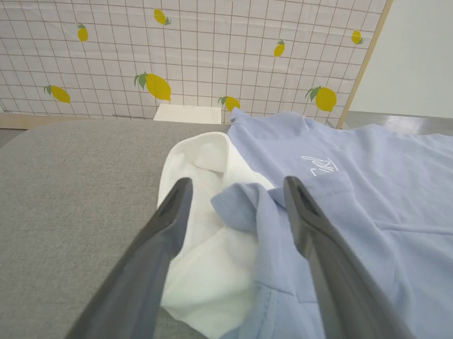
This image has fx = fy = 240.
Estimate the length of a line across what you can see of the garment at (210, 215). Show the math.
Physical size ≈ 15.9 cm
Endpoints: (192, 326), (224, 134)
Apparent size = √((224 − 192)² + (326 − 134)²) = 195 px
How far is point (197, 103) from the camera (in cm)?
85.7
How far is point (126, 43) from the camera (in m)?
0.719
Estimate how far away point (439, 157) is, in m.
0.339
